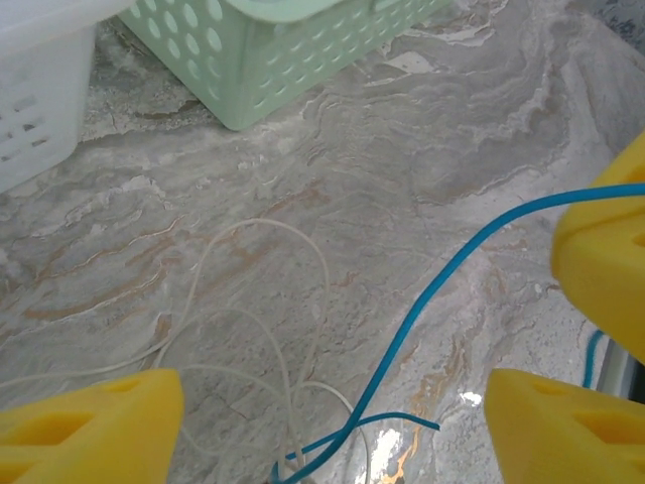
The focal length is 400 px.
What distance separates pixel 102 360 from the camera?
0.15m

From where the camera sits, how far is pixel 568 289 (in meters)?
0.07

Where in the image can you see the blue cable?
(427,292)

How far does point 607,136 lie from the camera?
310mm

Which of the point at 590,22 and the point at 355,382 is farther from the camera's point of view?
the point at 590,22

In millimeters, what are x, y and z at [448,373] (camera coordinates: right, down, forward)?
(60, 64, 194)

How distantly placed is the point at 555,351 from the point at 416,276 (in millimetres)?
91

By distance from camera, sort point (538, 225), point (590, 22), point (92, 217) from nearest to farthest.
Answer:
point (92, 217), point (538, 225), point (590, 22)

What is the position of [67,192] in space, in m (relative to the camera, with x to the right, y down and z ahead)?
(-0.114, -0.022, 0.172)

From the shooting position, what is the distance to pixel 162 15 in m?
0.17

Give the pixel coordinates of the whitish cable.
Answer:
(262,221)

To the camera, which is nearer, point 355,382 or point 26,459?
point 26,459

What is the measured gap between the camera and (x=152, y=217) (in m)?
0.18

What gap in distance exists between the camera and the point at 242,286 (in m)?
0.18

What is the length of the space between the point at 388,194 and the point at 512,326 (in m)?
0.10

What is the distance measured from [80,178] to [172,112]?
56 millimetres

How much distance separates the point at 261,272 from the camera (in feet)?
0.61

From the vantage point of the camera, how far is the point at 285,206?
0.20m

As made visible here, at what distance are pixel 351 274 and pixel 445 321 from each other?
2.19 inches
